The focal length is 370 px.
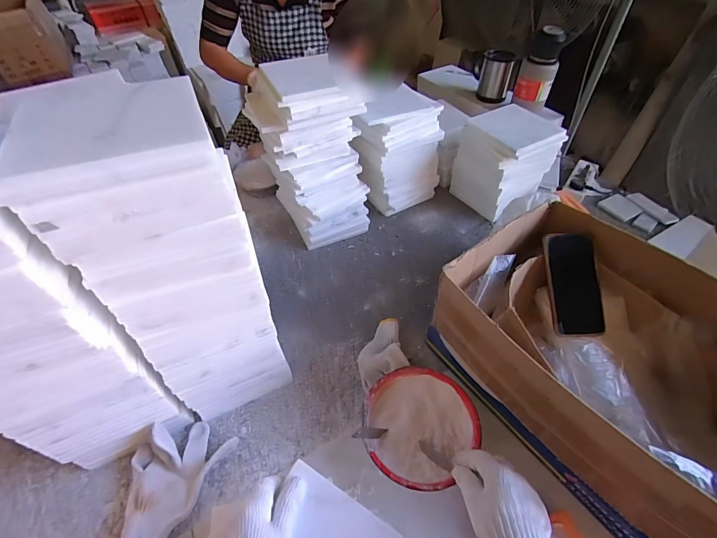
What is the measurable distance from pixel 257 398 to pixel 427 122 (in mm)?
644

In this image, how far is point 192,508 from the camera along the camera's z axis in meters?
0.50

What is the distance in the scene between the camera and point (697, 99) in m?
0.82

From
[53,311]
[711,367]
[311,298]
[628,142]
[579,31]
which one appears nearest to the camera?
[53,311]

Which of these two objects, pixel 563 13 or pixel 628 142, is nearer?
pixel 563 13

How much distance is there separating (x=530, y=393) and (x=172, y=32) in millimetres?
2093

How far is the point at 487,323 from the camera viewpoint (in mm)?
471

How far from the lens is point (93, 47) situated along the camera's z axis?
1.67m

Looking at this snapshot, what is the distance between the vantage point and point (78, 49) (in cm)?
164.2

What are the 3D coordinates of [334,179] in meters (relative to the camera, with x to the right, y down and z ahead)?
(-0.053, -0.196, 0.799)

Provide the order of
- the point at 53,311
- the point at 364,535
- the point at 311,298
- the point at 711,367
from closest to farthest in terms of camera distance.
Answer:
the point at 53,311, the point at 364,535, the point at 711,367, the point at 311,298

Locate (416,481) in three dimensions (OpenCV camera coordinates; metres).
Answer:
(0.077, 0.285, 0.491)

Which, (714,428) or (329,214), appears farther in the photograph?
(329,214)

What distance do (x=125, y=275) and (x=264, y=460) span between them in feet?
1.15

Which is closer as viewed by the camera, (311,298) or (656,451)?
(656,451)

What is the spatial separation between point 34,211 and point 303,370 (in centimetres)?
45.5

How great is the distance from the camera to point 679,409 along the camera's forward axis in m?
0.54

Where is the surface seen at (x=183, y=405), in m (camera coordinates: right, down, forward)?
(-0.260, 0.203, 0.545)

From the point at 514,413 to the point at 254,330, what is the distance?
14.89 inches

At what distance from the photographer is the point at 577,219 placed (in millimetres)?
595

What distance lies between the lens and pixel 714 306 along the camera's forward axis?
50.8 cm

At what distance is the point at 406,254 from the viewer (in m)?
0.83

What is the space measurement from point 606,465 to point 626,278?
0.30m
